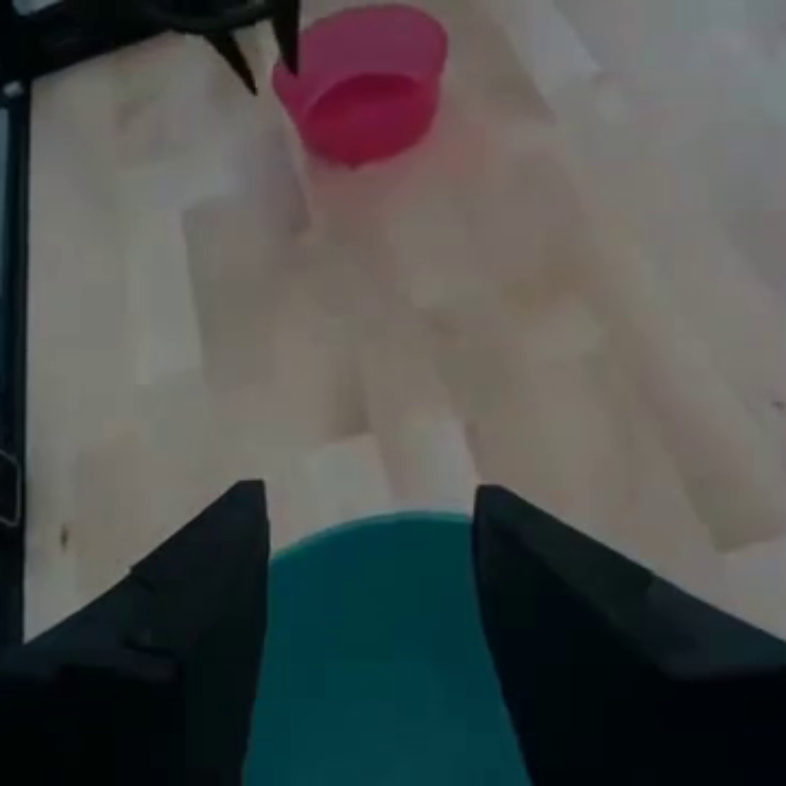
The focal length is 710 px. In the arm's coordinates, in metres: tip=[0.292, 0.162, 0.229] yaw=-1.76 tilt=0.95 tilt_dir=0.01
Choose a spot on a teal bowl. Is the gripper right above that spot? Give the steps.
Teal bowl: pixel (370, 640)
Where the gripper would land: (467, 728)
Gap right in the picture ≈ -0.022 m
Gap up in the picture ≈ 0.012 m
Picture right, in the arm's axes = (cos(yaw), sin(yaw)) = (cos(-1.76), sin(-1.76)) = (-0.188, -0.982)
Picture up, in the arm's axes = (-sin(yaw), cos(yaw)) = (0.982, -0.188)
Move = gap right × picture right + gap up × picture up = -0.022 × (-0.188, -0.982) + 0.012 × (0.982, -0.188) = (0.016, 0.019) m
Goal = tip + move = (0.292, 0.162) + (0.016, 0.019) = (0.308, 0.181) m
Length of the move = √(0.016² + 0.019²) = 0.025 m
Lined up (within 0.02 m)? 0.025 ≥ 0.02, so no
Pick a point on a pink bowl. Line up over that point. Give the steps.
Pink bowl: pixel (361, 97)
Where the gripper would land: (467, 728)
Gap right in the picture ≈ -0.023 m
Gap up in the picture ≈ 0.395 m
Picture right, in the arm's axes = (cos(yaw), sin(yaw)) = (cos(-1.76), sin(-1.76)) = (-0.188, -0.982)
Picture up, in the arm's axes = (-sin(yaw), cos(yaw)) = (0.982, -0.188)
Move = gap right × picture right + gap up × picture up = -0.023 × (-0.188, -0.982) + 0.395 × (0.982, -0.188) = (0.392, -0.052) m
Goal = tip + move = (0.292, 0.162) + (0.392, -0.052) = (0.684, 0.110) m
Length of the move = √(0.392² + (-0.052)²) = 0.395 m
Lined up before moving (within 0.02 m)? 0.395 ≥ 0.02, so no
